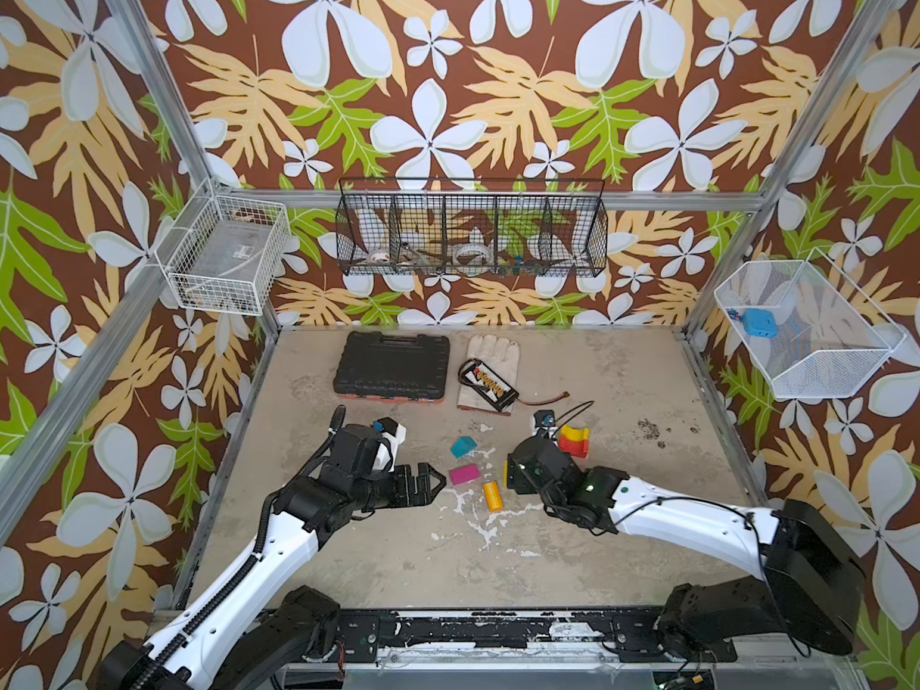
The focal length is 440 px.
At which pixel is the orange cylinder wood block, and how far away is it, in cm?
(495, 500), 90.2 cm
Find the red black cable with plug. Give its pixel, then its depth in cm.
(566, 394), 108.3 cm
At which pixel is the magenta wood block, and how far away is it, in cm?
(460, 475), 95.8 cm
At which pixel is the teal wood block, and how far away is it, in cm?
(460, 448), 97.7 cm
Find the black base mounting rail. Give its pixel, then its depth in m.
(583, 636), 0.765 m
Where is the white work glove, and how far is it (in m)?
(500, 355), 1.151 m
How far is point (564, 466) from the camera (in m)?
0.644
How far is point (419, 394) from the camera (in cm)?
102.6
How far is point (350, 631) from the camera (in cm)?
76.1
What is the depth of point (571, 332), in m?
1.239
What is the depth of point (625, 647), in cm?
74.5
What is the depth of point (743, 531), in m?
0.466
